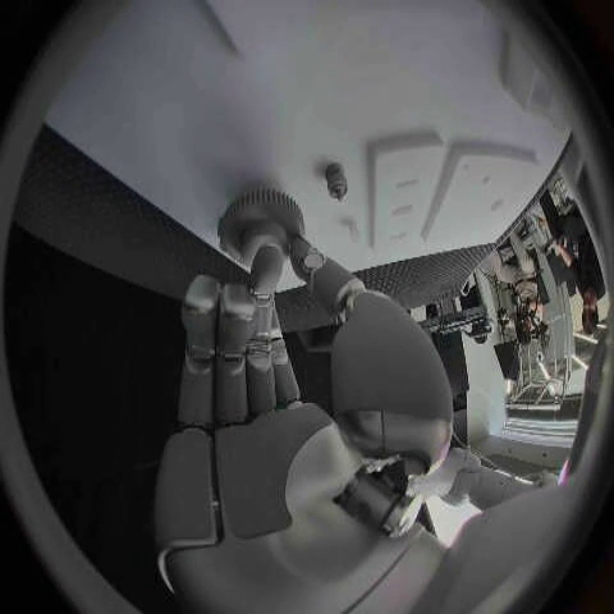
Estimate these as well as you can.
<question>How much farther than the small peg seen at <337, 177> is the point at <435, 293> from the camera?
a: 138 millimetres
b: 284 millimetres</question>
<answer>b</answer>
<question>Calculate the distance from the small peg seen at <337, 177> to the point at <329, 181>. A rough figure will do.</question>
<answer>6 millimetres.</answer>
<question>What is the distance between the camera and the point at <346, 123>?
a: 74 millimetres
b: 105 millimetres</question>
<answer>a</answer>
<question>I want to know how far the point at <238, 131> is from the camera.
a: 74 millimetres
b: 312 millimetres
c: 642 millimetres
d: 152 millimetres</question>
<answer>a</answer>
